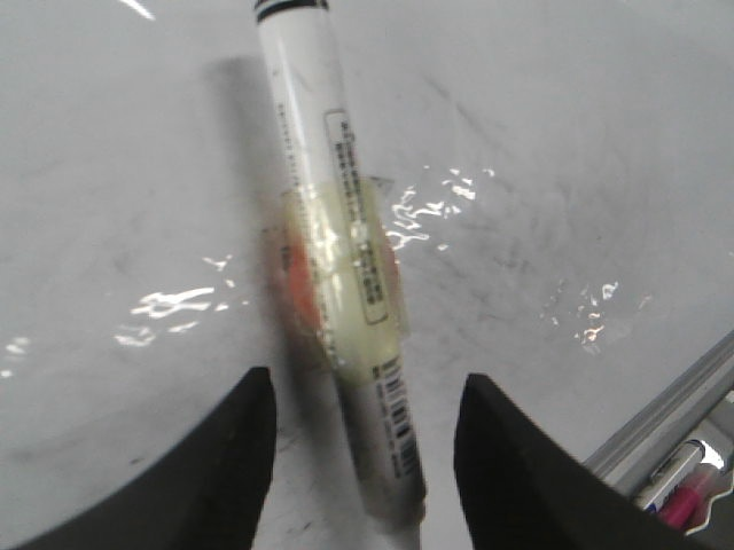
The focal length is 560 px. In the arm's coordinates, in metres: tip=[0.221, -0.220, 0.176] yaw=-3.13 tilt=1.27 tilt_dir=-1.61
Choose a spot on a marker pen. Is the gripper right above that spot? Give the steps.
Marker pen: at (334, 264)
Spot straight below the gripper: (365, 412)
Error right in the image ≈ -0.012 m
Error up in the image ≈ 0.013 m
Image right, in the arm's axes = (cos(yaw), sin(yaw)) = (cos(-3.13), sin(-3.13)) = (-1.000, -0.012)
Image up, in the arm's axes = (-sin(yaw), cos(yaw)) = (0.012, -1.000)
Move = error right * image right + error up * image up = -0.012 * (-1.000, -0.012) + 0.013 * (0.012, -1.000) = (0.012, -0.013) m
Target = tip + move = (0.221, -0.220) + (0.012, -0.013) = (0.233, -0.233) m
Length of the move = sqrt(0.012^2 + (-0.013)^2) = 0.018 m
Lined up (within 0.02 m)? 0.018 < 0.02, so yes
